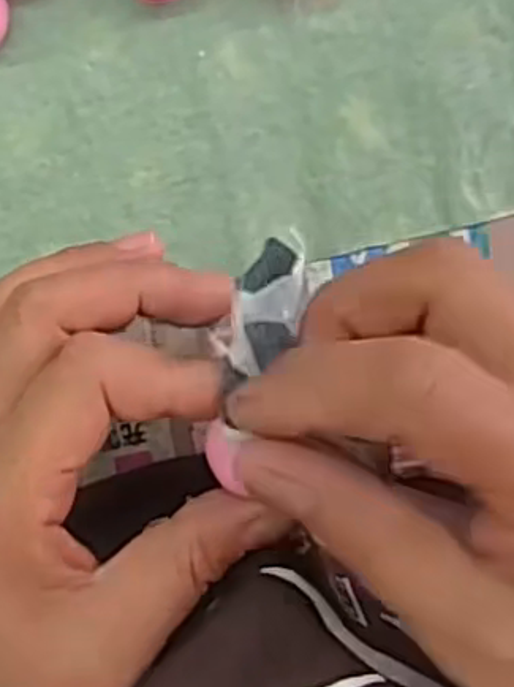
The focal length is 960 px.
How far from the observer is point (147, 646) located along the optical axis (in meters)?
0.261

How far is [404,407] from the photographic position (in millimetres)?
216

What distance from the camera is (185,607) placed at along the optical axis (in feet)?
0.874

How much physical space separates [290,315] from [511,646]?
90 millimetres

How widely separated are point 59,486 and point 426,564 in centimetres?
9.0

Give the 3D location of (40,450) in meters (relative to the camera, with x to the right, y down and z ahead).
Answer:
(-0.055, 0.027, 0.243)

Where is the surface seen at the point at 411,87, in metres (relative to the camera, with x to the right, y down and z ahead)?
(0.054, -0.089, 0.334)

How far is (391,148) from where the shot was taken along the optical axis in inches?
13.33

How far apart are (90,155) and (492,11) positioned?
148 mm

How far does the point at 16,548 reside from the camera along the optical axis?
243 millimetres

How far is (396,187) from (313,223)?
3.2 cm

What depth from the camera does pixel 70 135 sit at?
1.076 feet

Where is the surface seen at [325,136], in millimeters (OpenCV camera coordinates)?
(24, -73, 334)

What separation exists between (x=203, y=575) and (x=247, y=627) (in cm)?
1.8

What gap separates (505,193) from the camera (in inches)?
13.52

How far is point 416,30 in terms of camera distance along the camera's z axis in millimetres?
329

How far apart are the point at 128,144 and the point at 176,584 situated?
150mm

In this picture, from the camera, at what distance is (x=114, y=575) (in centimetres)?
26.1
